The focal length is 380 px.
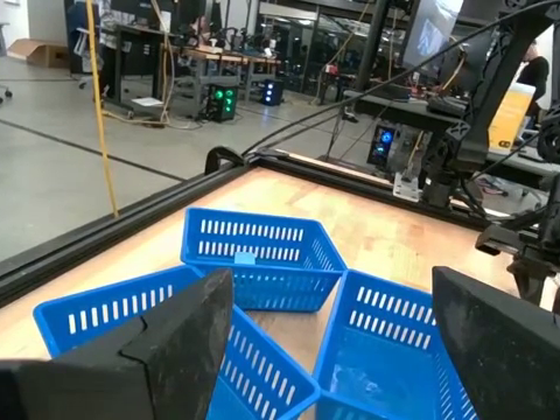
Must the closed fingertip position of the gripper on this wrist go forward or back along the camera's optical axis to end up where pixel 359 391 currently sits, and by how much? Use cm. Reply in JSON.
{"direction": "forward", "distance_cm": 18.9}

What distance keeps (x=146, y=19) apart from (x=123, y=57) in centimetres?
49.4

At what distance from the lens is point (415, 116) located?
51.63 inches

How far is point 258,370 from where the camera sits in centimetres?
25.5

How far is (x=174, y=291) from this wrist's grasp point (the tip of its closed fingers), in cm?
23.0

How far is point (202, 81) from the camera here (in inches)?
175.30

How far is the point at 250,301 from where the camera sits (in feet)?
1.179

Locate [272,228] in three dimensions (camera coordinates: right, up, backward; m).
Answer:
(-0.008, -0.021, -0.444)

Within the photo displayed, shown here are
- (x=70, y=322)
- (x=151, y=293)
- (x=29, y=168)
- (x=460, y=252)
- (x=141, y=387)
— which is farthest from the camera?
(x=29, y=168)

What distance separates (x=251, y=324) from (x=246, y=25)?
453.4cm

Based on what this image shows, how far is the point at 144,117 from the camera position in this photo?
4.493 meters

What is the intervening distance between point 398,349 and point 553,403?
31.4 centimetres

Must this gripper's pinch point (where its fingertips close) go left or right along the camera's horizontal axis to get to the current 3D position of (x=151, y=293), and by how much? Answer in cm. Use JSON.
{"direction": "left", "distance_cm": 11.5}

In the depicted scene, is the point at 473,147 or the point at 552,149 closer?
the point at 552,149

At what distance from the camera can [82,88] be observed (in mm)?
5255

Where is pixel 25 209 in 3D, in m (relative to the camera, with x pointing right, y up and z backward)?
(-1.435, 0.003, -2.165)

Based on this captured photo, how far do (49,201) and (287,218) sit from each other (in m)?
2.321

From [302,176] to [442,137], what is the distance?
280 mm

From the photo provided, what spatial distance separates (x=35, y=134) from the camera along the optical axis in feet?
10.955

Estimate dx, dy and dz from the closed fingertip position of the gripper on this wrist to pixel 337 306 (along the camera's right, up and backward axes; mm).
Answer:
(34, -59, -202)

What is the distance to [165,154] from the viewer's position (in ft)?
11.593

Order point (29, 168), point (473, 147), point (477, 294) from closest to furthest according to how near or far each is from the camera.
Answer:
point (477, 294), point (473, 147), point (29, 168)

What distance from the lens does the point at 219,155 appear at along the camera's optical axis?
75.4cm

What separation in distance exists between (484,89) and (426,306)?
45.6cm

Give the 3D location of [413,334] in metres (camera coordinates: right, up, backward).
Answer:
(0.126, -0.117, -0.350)

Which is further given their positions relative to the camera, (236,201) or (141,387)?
(236,201)

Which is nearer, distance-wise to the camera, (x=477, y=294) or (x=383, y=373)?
(x=477, y=294)
